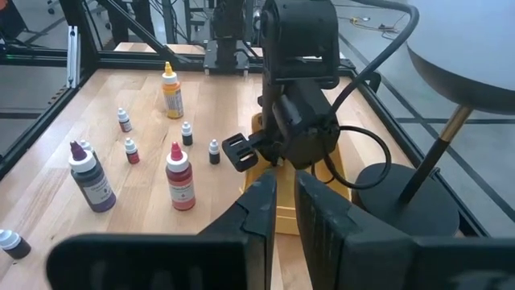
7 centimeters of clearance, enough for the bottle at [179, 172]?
yes
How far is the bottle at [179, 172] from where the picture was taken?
33.6 centimeters
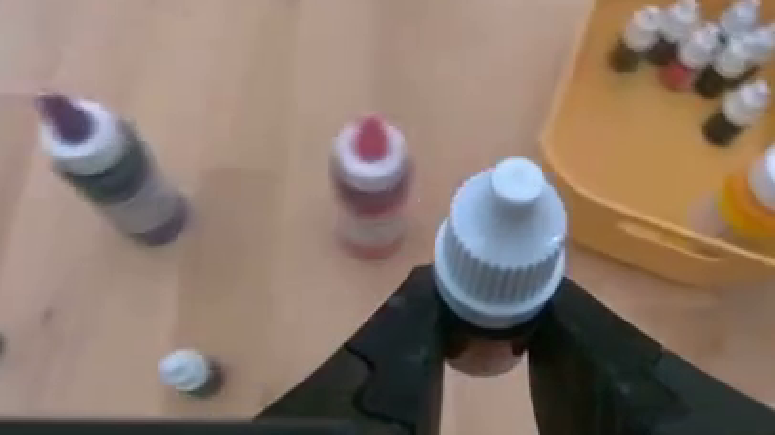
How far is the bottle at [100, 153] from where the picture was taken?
24.5 centimeters
